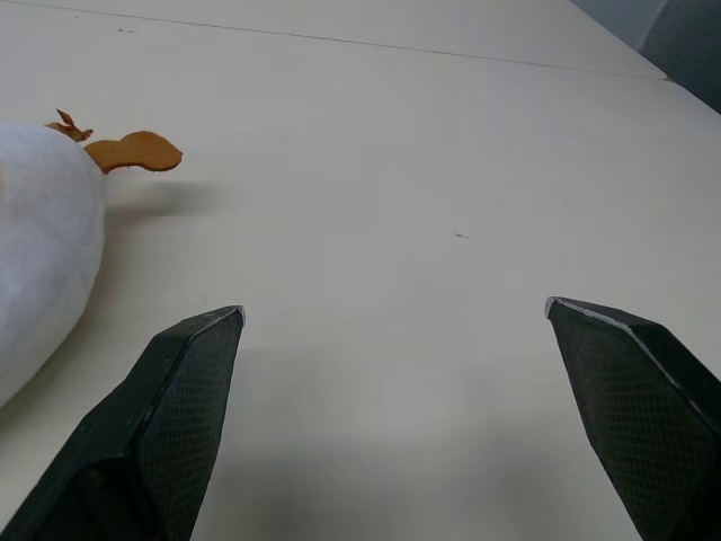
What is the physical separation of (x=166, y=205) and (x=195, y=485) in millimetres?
128

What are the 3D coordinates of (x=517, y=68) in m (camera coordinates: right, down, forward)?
(0.133, -0.164, 0.357)

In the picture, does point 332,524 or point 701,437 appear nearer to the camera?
point 701,437

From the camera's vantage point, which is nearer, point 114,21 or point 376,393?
point 376,393

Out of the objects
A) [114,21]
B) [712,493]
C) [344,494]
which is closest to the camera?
[712,493]

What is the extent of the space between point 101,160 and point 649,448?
168 millimetres

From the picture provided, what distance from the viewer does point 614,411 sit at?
0.254 feet

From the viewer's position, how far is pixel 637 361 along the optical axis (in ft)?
0.232

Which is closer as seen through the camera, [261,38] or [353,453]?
[353,453]

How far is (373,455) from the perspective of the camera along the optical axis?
4.72 inches

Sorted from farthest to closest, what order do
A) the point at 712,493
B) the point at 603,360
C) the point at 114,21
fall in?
1. the point at 114,21
2. the point at 603,360
3. the point at 712,493

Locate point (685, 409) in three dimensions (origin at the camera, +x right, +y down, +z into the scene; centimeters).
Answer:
(4.6, 1.9, 6.1)

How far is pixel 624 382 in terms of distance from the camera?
7.4 centimetres

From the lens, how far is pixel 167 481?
0.210 ft

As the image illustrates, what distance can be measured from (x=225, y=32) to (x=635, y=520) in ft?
1.101

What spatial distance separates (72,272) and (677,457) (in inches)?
5.42

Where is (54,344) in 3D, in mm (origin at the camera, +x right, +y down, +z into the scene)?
(-78, 19, 115)

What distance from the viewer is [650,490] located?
6.8 centimetres

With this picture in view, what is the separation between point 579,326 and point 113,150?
6.02 inches

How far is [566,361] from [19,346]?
125 mm

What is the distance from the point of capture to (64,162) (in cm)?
12.7

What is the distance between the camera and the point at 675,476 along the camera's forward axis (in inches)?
2.48

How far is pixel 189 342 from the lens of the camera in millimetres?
74
